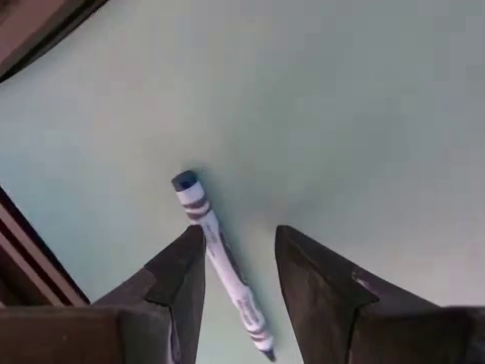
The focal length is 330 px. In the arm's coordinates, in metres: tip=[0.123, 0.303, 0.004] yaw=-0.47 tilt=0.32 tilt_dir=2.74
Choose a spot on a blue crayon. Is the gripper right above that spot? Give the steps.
Blue crayon: pixel (220, 265)
Going straight down, the gripper lands at: (241, 239)
Error right in the image ~ -0.006 m
Error up in the image ~ -0.010 m
Image right, in the arm's axes = (cos(yaw), sin(yaw)) = (cos(-0.47), sin(-0.47)) = (0.892, -0.453)
Image up, in the arm's axes = (-sin(yaw), cos(yaw)) = (0.453, 0.892)
Move = error right * image right + error up * image up = -0.006 * (0.892, -0.453) + (-0.010) * (0.453, 0.892) = (-0.010, -0.006) m
Goal = tip + move = (0.123, 0.303) + (-0.010, -0.006) = (0.113, 0.297) m
Distance to move = sqrt((-0.010)**2 + (-0.006)**2) = 0.012 m
Lined up (within 0.02 m)? 0.012 < 0.02, so yes
